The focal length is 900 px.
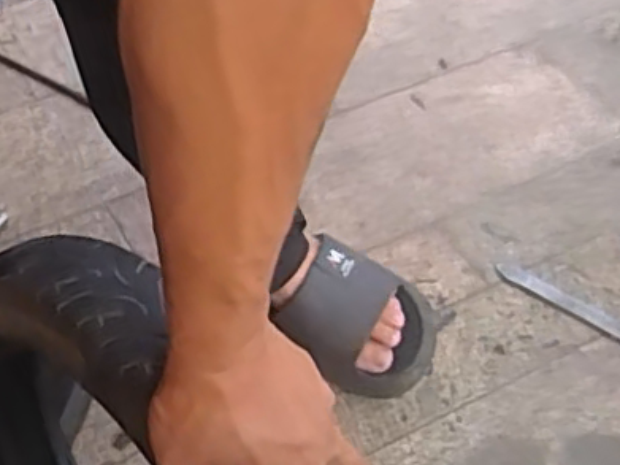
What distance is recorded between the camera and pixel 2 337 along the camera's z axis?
1.688ft

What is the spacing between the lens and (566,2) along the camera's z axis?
1230 millimetres

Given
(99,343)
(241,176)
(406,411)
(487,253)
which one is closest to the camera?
(241,176)

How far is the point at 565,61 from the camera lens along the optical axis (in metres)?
1.156

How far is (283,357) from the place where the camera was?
16.08 inches

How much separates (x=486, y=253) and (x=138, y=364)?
587 mm

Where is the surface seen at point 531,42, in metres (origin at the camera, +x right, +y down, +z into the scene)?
(0.271, -0.231, 1.171)

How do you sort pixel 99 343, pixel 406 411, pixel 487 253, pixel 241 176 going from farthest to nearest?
1. pixel 487 253
2. pixel 406 411
3. pixel 99 343
4. pixel 241 176

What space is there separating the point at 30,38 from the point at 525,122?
61.1 cm

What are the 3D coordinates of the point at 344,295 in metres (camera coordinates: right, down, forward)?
(0.031, 0.060, 0.844)

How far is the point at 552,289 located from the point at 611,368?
0.329ft

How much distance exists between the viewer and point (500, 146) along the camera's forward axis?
1.057 m

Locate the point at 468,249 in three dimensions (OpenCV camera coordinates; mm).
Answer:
(163, 20, 958)

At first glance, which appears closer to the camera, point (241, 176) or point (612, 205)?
point (241, 176)

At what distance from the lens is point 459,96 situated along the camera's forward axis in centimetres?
111.3

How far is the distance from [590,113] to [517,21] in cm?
18.1

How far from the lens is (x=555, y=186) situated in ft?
3.442

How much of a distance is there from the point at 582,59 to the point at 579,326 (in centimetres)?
40.8

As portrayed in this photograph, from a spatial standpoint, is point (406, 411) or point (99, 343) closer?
point (99, 343)

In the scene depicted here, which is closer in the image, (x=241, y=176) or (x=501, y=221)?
(x=241, y=176)

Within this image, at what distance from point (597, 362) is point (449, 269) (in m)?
0.169

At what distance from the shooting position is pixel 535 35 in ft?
3.878

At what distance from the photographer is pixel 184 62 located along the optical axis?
0.291 m
